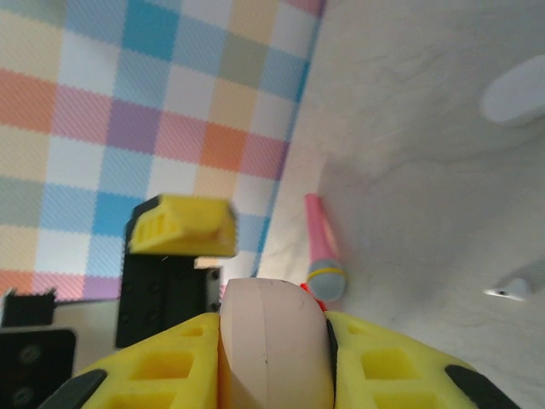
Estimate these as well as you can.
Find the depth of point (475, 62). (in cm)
32.1 centimetres
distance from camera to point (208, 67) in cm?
64.1 centimetres
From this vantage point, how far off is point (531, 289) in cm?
24.9 centimetres
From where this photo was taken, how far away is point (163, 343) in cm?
7.3 centimetres
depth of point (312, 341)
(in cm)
7.7 centimetres
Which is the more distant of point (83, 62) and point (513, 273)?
point (83, 62)
